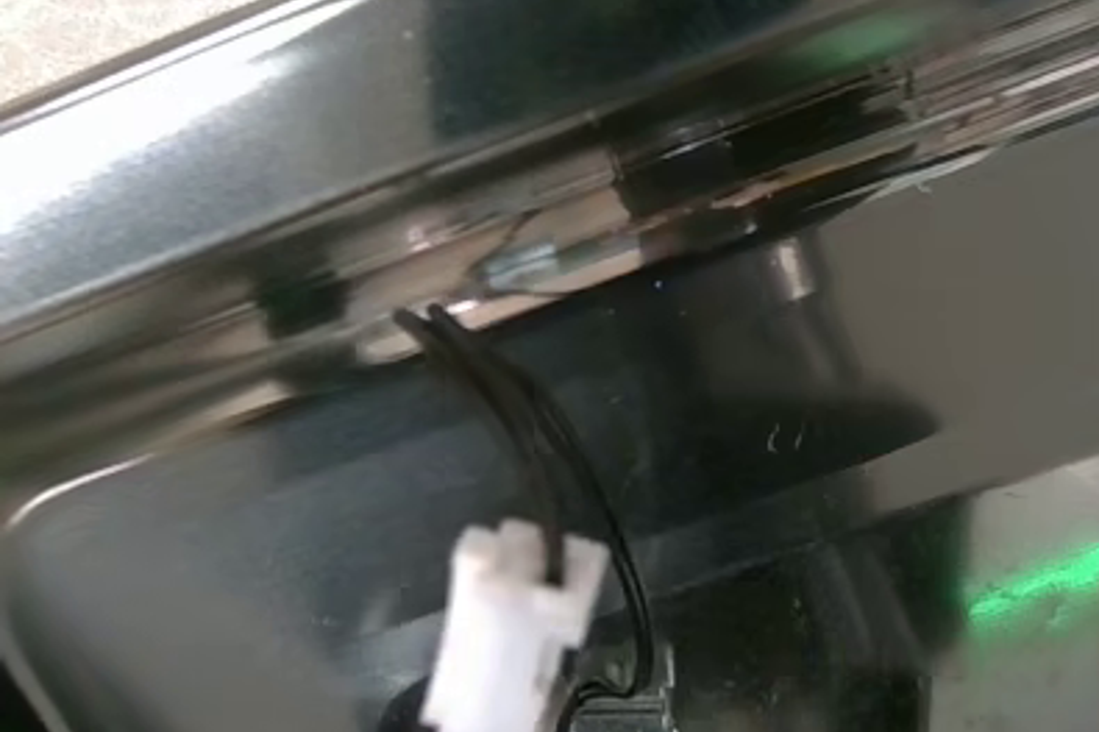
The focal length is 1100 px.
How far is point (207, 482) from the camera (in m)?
0.099
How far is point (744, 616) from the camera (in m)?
0.104
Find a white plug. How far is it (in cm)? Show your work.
Location: (502, 638)
Opposite edges: (446, 624), (561, 655)
Apparent span = √((561 - 446)² + (655 - 624)²) = 119 px
Real span ≈ 1.1 cm
Distance = focal length × real span / apparent span = 1100 × 1.1 / 119 = 10.2 cm
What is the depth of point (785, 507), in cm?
10.1
